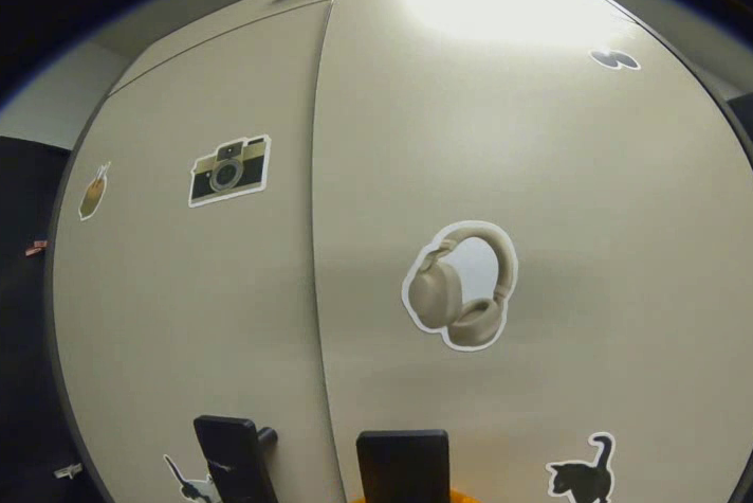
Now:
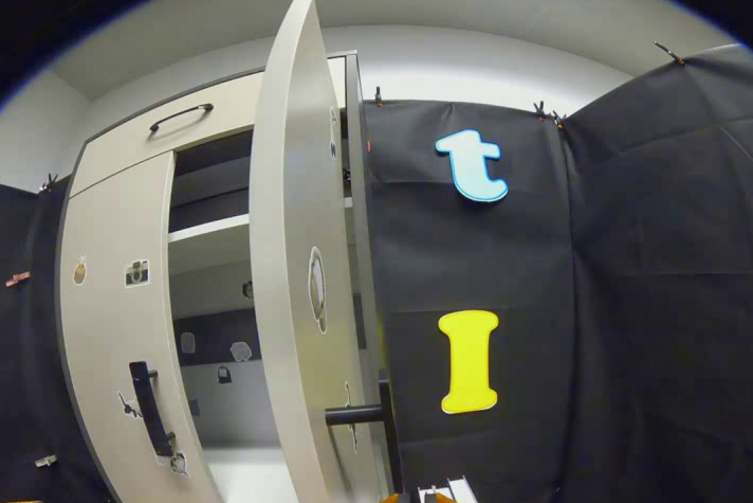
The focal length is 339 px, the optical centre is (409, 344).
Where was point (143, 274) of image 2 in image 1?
[246, 169]
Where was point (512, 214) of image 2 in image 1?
hidden
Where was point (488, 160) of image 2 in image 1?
hidden
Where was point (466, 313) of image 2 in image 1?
hidden
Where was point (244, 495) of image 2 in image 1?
out of view
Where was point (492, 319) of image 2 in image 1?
hidden
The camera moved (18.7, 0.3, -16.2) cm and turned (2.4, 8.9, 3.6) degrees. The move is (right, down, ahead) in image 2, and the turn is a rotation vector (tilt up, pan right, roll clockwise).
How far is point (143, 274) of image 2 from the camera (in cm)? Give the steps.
Match in image 1: (246, 169)
Lens distortion: too large to triangulate
Estimated depth ≈ 28.5 cm
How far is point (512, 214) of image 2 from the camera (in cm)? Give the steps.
Match in image 1: hidden, so can't triangulate
Estimated depth ≈ 83.0 cm
